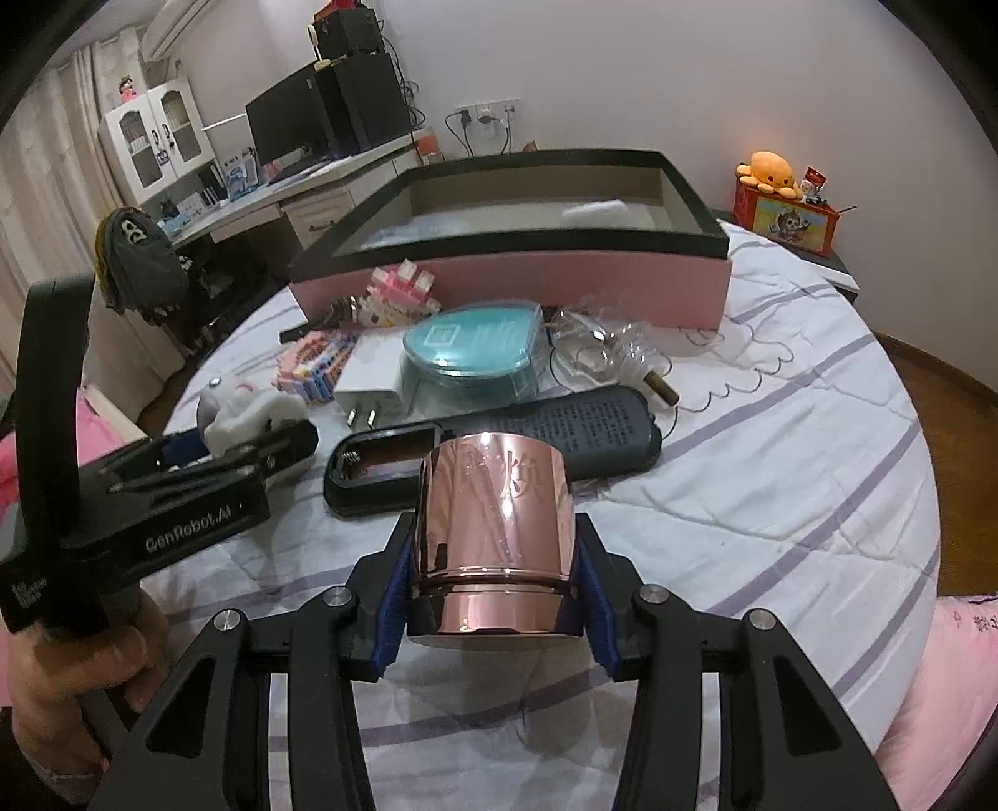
If this photo were rotated a quarter turn clockwise, which part would the box at (781, 218) end up in, top or bottom?
Answer:
Bottom.
If the image were mistakenly rotated a full 360 degrees, which side of centre would the white striped cloth at (791, 496) land on, left or right?
Answer:
Right.
